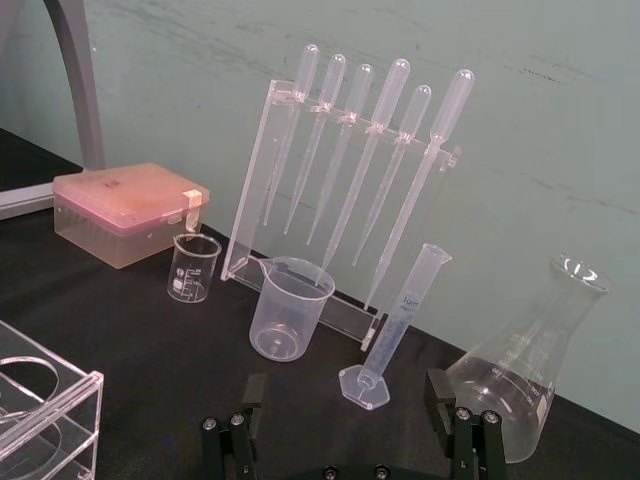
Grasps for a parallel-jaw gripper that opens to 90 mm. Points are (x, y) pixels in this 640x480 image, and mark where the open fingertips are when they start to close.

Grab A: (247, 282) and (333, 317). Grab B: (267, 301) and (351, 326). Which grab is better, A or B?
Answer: A

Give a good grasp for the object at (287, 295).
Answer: [[242, 284], [337, 317]]

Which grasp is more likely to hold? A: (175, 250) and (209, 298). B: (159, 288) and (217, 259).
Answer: A

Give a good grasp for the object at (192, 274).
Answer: [[162, 252], [219, 296]]

